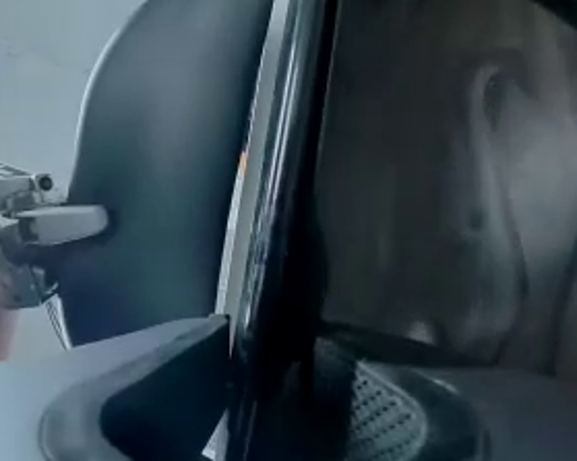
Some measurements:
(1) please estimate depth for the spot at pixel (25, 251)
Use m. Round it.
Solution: About 0.3 m from the camera.
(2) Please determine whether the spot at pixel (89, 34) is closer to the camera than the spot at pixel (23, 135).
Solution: nope
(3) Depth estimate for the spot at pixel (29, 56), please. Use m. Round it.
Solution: 2.3 m.
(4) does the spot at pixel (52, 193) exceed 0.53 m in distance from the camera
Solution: nope
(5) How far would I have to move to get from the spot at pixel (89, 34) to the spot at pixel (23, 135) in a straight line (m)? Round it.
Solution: The distance is about 1.6 m.
